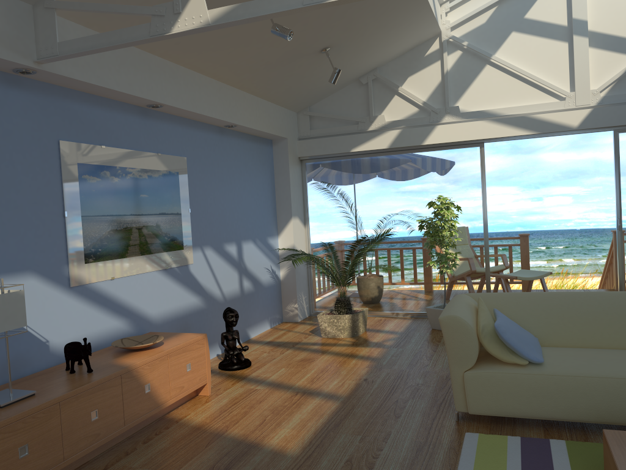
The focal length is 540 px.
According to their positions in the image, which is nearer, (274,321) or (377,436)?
(377,436)

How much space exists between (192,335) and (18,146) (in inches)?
66.9

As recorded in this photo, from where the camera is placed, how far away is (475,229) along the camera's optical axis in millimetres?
6154

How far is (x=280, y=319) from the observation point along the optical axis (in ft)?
21.4

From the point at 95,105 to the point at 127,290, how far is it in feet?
4.37

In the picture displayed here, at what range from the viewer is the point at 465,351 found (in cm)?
317

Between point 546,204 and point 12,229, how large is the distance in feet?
36.6

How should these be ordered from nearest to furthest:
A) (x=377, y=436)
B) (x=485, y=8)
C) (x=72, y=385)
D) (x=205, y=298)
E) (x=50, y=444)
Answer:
(x=50, y=444)
(x=72, y=385)
(x=377, y=436)
(x=205, y=298)
(x=485, y=8)

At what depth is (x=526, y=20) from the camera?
19.1ft

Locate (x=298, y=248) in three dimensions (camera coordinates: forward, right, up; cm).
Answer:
(660, -18, -16)

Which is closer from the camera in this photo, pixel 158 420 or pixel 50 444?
pixel 50 444

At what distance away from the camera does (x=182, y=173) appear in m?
4.70

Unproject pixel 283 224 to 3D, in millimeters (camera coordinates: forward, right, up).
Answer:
(6520, -357, 129)

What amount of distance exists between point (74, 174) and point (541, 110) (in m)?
4.67

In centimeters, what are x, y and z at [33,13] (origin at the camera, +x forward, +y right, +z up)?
(305, -157, 124)

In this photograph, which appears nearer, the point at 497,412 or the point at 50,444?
the point at 50,444

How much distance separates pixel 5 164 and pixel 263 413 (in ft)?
7.13

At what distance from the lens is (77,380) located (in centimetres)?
296

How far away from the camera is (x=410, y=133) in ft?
20.4

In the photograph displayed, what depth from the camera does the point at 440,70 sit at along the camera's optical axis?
6.17m

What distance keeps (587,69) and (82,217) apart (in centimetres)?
505

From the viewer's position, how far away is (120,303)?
3.91m

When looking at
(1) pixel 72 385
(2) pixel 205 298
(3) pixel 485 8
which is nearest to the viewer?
(1) pixel 72 385
